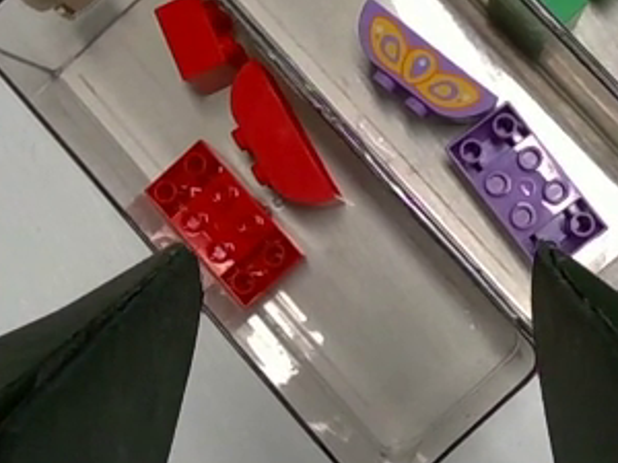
[request] Check which of the point at (122, 210) and the point at (312, 332) is farther from the camera.
[reply] the point at (312, 332)
[request] Roughly how far is the point at (495, 258) from the point at (297, 354) in the actual scene?
[reply] 0.091 m
[request] In this picture, how far from the camera is the point at (237, 52)?
[reply] 0.320 m
[request] Is it more than 0.2 m from the camera to the point at (165, 62)? (yes/no)
[reply] yes
